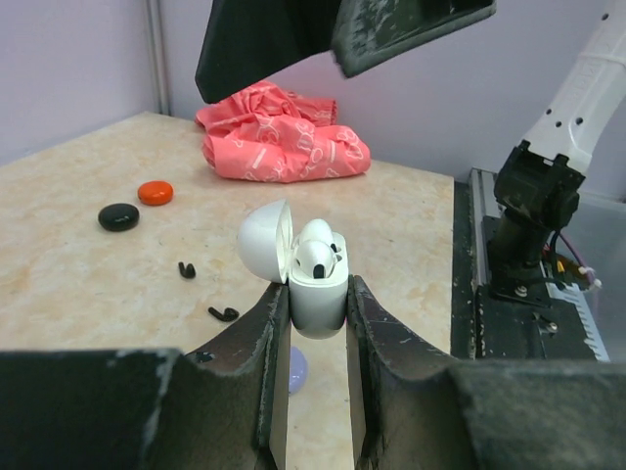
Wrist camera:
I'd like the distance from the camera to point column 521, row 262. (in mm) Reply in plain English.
Maybe 493 millimeters.
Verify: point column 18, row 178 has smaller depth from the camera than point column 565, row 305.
no
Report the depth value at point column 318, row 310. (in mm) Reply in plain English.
124 millimeters.
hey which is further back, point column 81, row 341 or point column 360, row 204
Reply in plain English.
It would be point column 360, row 204.
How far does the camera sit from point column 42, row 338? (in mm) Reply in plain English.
The depth is 344 millimeters.
